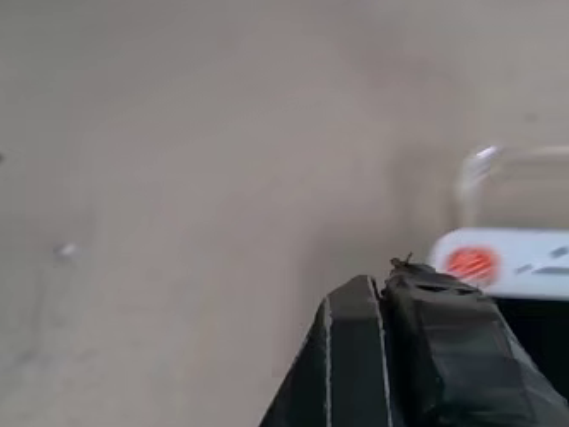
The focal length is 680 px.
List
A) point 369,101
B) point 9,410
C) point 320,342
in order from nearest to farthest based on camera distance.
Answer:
point 320,342, point 9,410, point 369,101

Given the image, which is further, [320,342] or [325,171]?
[325,171]

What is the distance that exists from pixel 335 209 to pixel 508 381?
11.2cm

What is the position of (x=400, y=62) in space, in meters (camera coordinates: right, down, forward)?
(0.034, -0.044, 0.198)

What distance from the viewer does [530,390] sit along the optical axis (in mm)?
63

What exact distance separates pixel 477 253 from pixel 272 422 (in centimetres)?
9.3

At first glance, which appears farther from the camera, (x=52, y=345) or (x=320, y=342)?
(x=52, y=345)

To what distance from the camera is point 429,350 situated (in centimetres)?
6.8

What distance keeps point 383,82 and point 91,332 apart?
105mm

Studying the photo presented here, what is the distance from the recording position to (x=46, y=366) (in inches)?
6.37

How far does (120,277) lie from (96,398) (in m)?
0.031

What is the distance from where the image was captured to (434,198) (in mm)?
172

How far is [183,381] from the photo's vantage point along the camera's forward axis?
155mm

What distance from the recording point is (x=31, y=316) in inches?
6.65

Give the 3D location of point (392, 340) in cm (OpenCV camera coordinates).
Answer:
(1.2, 1.4, 7.5)

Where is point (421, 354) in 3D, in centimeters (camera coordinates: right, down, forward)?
(1.4, 1.5, 6.9)

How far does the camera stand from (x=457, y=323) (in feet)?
0.237

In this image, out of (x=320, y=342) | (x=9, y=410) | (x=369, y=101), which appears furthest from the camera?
(x=369, y=101)

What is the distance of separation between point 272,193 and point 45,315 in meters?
0.065

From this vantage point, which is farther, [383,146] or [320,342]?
[383,146]

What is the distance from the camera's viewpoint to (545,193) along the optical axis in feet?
0.547

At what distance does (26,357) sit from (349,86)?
0.112 m

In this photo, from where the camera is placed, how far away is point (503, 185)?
17.1cm
